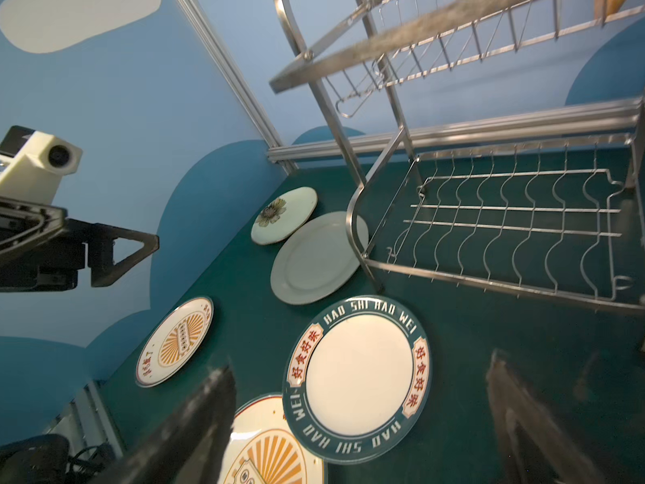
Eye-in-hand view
What planar nudge makes the fingers point straight at the lettered plate at column 356, row 382? Use a full sentence.

In the plane perpendicular to the gripper's axis, the tool must move to align with the lettered plate at column 356, row 382 by 0.6cm to the right and 24.7cm down.

